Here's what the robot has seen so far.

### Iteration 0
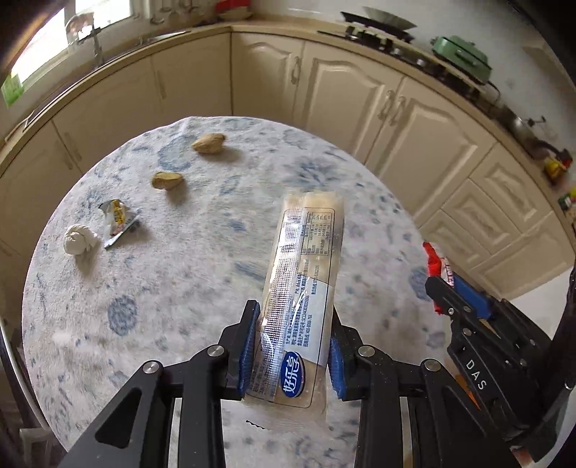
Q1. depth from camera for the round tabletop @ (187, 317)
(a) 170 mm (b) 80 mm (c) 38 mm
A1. a

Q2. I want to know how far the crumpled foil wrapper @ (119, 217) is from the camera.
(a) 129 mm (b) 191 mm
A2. b

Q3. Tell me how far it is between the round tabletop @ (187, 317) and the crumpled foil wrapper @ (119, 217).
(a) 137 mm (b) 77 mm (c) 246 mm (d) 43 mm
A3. a


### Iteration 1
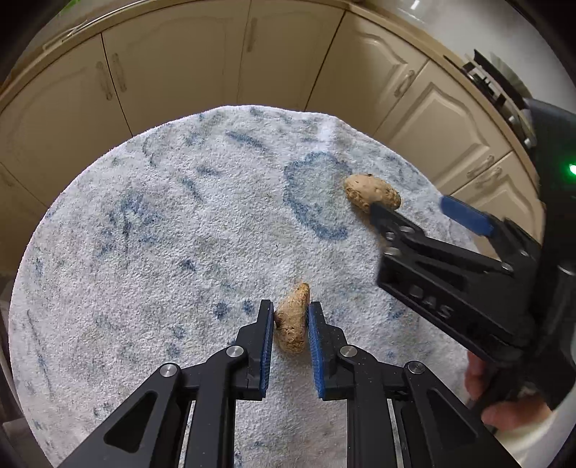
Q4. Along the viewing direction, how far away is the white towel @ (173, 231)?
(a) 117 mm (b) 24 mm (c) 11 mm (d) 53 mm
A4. a

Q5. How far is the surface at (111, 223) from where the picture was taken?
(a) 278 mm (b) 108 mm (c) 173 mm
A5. b

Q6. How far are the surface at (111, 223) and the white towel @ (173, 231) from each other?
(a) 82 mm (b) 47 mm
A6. b


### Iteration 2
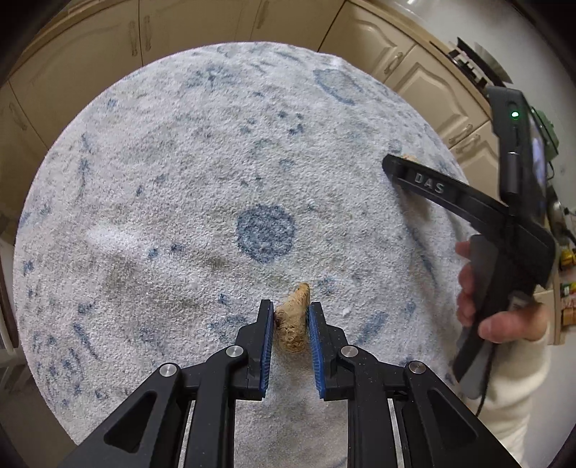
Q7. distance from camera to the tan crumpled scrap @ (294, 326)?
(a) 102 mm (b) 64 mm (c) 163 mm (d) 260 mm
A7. a

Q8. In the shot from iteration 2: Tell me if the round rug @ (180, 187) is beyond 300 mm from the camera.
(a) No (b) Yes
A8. a

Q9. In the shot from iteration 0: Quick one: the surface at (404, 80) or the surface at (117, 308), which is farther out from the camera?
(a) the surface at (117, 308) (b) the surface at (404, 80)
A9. b

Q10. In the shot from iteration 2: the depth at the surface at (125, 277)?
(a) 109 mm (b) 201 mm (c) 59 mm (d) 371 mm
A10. a

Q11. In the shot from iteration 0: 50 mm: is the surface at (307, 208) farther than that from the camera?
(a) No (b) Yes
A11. b

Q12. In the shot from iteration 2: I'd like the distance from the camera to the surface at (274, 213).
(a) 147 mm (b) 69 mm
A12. a

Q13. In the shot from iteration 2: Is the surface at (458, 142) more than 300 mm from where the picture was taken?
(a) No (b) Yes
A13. b

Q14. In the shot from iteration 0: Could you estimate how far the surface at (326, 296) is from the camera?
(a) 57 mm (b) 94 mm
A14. b

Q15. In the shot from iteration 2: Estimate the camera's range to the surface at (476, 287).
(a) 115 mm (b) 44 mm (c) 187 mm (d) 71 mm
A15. a

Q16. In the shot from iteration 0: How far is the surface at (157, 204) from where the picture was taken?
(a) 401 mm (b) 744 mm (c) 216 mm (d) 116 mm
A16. c

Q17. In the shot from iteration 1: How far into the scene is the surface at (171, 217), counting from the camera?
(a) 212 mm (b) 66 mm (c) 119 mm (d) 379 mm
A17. c

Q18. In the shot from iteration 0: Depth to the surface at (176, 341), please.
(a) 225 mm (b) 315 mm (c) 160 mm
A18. c

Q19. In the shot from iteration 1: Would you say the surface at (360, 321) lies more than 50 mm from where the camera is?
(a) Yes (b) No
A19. a

